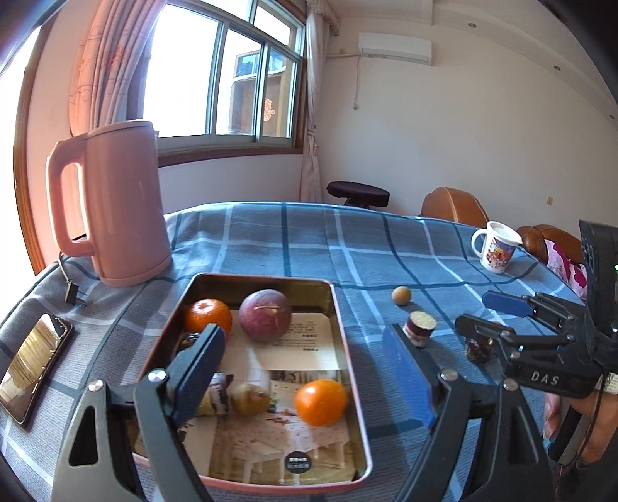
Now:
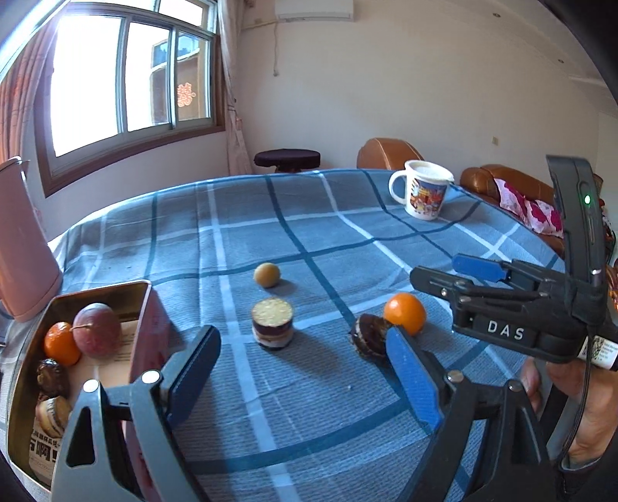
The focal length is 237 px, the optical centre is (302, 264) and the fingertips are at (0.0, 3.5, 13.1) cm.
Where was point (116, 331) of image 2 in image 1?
[289, 319]
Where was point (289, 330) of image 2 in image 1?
[429, 335]
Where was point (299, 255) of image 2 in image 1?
[416, 285]
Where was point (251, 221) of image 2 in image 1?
[372, 250]
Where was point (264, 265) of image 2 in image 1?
[402, 287]
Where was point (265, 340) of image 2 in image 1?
[415, 340]
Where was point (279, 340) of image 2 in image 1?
[423, 341]
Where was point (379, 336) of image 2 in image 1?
[486, 351]
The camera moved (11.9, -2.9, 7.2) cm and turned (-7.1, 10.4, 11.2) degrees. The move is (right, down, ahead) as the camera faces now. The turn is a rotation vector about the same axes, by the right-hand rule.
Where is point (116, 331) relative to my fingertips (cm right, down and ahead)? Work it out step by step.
Match in image 1: (289, 319)
Lens distortion: too large to triangulate
Depth by eye: about 15.5 cm
Right of the camera: about -16.4 cm
Down from the camera: about 5.9 cm
From the fingertips = (right, down, depth) - fingertips = (-16.4, 5.9, 15.5) - (0.0, 3.5, 13.1) = (-16.4, 2.4, 2.4) cm
Between the fingers? no
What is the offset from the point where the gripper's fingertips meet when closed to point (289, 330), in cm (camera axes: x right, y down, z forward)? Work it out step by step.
Match in image 1: (429, 335)
Lens distortion: too large to triangulate
Depth by eye: about 18.4 cm
Right of the camera: about -1.0 cm
Down from the camera: about 5.3 cm
From the fingertips = (right, down, depth) - fingertips = (-1.0, 5.3, 18.4) - (0.0, 3.5, 13.1) = (-1.0, 1.8, 5.3) cm
Between the fingers? no
